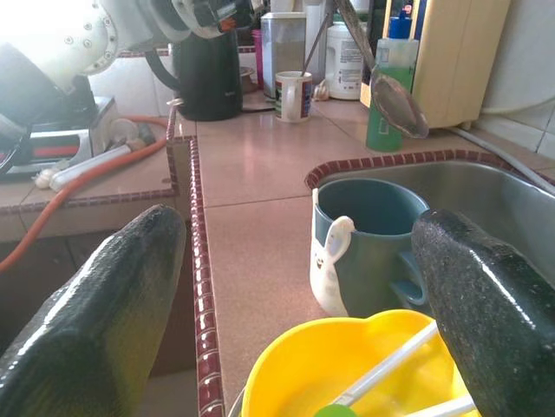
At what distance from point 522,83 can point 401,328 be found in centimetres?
59.0

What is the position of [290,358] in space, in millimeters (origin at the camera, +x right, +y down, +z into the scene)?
(7, 82, 187)

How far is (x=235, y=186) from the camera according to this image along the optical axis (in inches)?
19.26

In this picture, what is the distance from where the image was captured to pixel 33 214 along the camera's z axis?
67.7 cm

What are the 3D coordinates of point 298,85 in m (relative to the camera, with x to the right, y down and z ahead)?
(0.043, -0.240, 0.697)

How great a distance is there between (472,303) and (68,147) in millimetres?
904

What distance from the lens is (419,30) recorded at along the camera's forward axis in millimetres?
559

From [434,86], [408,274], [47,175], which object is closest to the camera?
[408,274]

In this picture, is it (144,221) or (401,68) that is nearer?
(144,221)

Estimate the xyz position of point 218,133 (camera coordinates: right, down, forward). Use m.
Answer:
(-0.119, -0.144, 0.698)

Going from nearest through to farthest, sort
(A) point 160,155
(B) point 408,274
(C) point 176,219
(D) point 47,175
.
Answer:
(C) point 176,219 → (B) point 408,274 → (D) point 47,175 → (A) point 160,155

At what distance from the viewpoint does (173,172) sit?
69.0 cm

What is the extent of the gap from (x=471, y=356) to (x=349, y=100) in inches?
34.90

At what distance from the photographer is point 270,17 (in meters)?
0.836

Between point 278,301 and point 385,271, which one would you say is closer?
point 385,271

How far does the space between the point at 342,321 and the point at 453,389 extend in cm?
6.2

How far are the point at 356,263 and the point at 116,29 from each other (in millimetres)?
241

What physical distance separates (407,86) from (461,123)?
19.2 centimetres

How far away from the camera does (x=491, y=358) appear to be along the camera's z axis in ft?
0.213

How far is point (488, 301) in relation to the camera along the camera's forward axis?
0.065m

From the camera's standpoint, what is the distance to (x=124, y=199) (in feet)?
2.268

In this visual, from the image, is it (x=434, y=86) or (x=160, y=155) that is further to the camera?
(x=160, y=155)

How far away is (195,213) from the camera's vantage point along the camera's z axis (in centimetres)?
43.2
